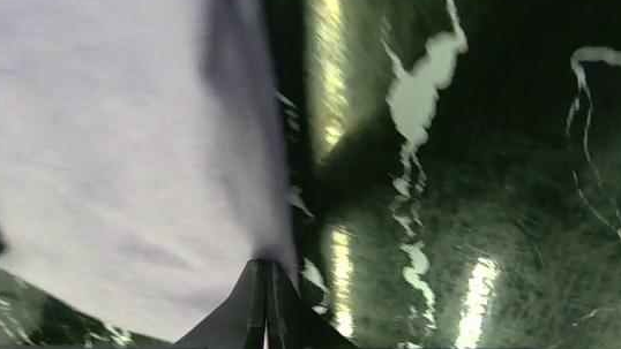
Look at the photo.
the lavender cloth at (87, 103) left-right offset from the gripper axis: 2.4 inches left
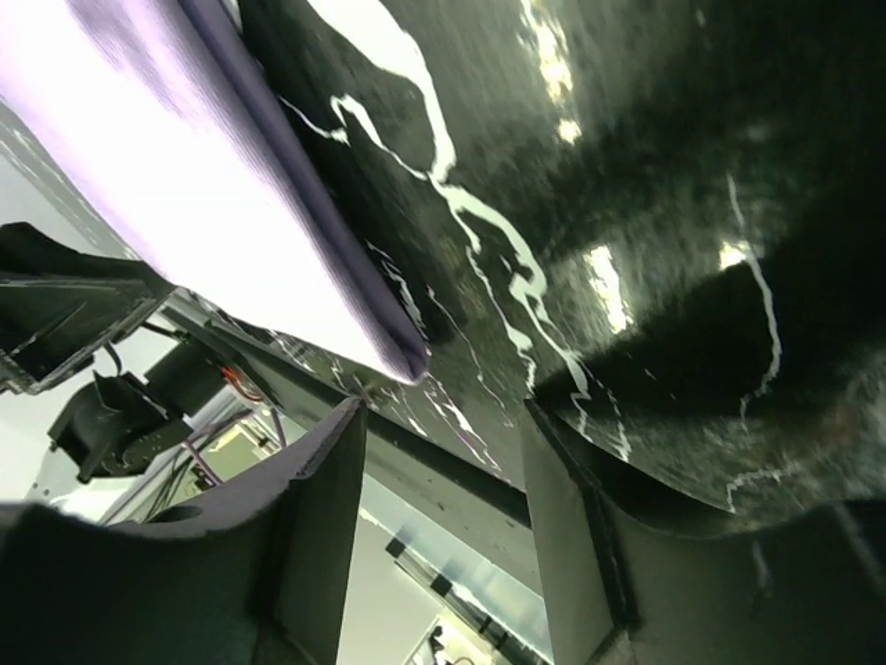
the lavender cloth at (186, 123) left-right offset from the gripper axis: 2.2 inches left
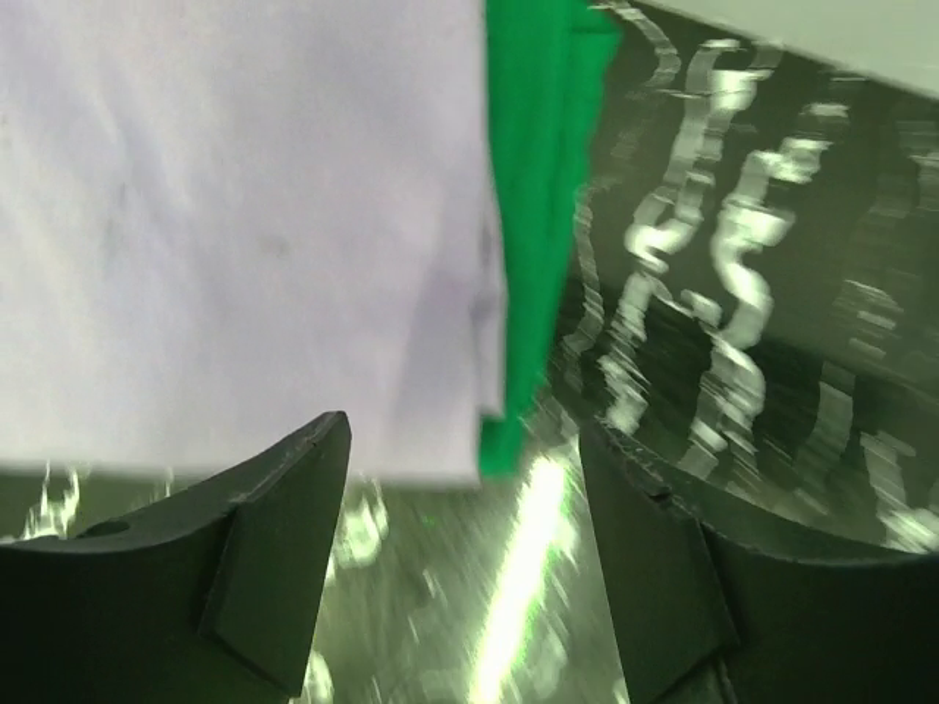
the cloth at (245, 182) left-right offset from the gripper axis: 3.2 inches left
